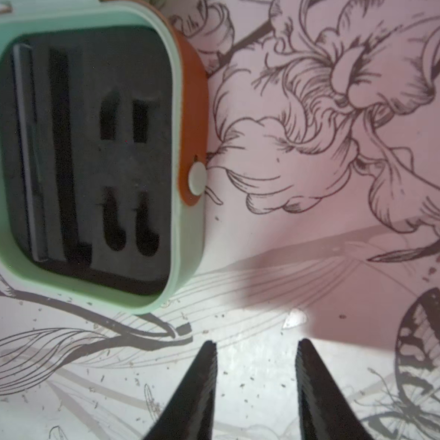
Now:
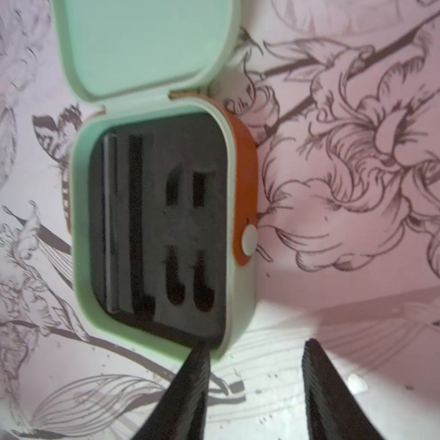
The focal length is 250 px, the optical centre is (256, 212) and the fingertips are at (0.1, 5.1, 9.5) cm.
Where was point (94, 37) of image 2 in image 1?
out of view
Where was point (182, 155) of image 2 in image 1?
[119, 78]
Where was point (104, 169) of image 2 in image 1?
[17, 90]
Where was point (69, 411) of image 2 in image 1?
out of view
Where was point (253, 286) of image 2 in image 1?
[201, 230]
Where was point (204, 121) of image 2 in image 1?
[146, 38]
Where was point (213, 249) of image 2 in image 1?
[157, 191]
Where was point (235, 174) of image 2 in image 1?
[182, 106]
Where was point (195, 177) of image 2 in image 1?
[135, 107]
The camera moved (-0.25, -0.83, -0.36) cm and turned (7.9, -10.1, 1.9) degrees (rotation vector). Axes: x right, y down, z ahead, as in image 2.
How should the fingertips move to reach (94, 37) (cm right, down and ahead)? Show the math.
In image 1: out of view, so can't triangulate
Estimated depth ~ 13.5 cm
Right of the camera ~ -8.8 cm
Down from the camera ~ -8.8 cm
Offset = (right, down, depth) - fingertips = (-8.8, -8.8, 13.5) - (0.1, 5.1, 9.5) = (-8.9, -13.9, 4.0) cm
Between the fingers? no
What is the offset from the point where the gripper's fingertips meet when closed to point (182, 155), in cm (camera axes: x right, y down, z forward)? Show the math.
In image 1: (119, 78)
Lens distortion: small, but non-square pixels can throw off triangulation
Estimated depth ~ 11.3 cm
Right of the camera ~ -3.3 cm
Down from the camera ~ -2.4 cm
Offset = (right, down, depth) - fingertips = (-3.3, -2.4, 11.3) - (0.1, 5.1, 9.5) = (-3.4, -7.5, 1.8) cm
Between the fingers? no
